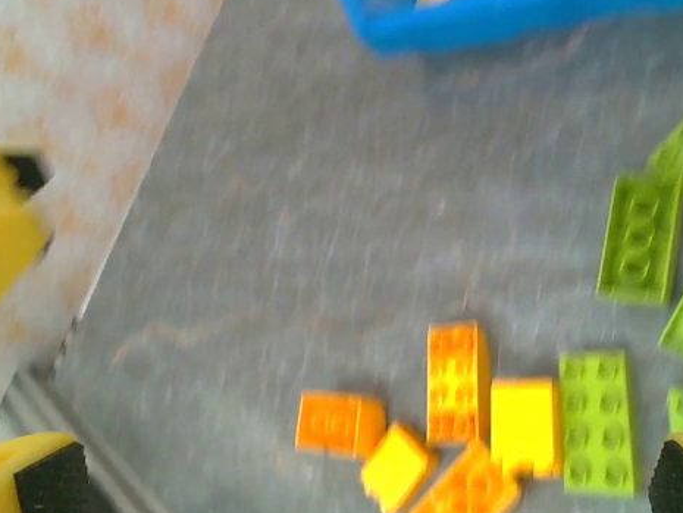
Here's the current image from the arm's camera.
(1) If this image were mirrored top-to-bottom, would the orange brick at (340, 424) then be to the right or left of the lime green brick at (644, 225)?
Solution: left
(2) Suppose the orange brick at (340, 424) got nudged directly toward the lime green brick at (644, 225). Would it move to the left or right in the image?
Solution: right
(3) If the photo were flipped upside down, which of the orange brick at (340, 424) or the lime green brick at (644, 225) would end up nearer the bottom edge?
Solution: the lime green brick
